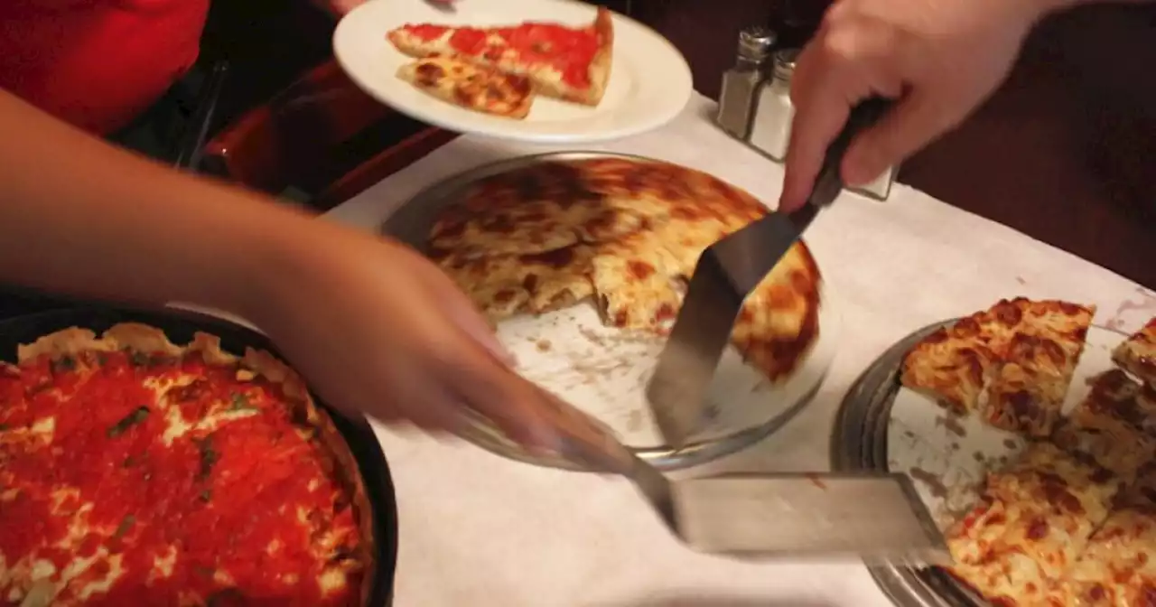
(1) Compute the real length of the deep dish pizza at (619, 251). Tell me briefly.
Solution: 0.289 m, roughly.
(2) Roughly how long would you say the pizza slice at (527, 53) is? Answer in a sentence.
Solution: It's about 0.179 m long.
(3) From where the camera stands, is the pizza server spatula at (769, 507) or the deep dish pizza at (619, 251) closer? Tell me briefly.
Solution: Closer: the pizza server spatula
(4) The cheese pizza wedge at (1004, 362) is how far from the camera? Tell me briefly.
Solution: Depth: 1.019 m.
(5) What's the actual width across the metal pizza pan at (619, 356)? Answer in a sentence.
Solution: That'd be about 0.302 m.
(6) Determine whether the cheese pizza wedge at (1004, 362) is narrower than 0.03 m.
Solution: no
